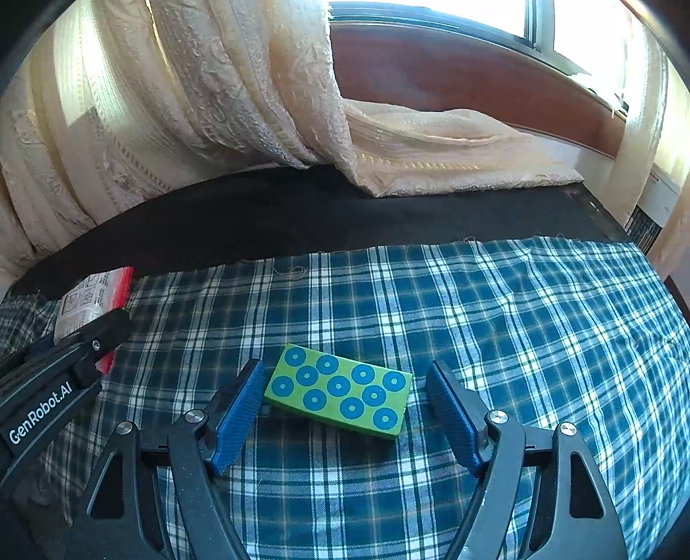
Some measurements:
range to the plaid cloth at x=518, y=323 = 134 millimetres
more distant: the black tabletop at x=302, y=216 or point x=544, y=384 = the black tabletop at x=302, y=216
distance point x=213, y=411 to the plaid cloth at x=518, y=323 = 161 millimetres
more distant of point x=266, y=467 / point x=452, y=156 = point x=452, y=156
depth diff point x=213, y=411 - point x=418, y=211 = -128 millimetres
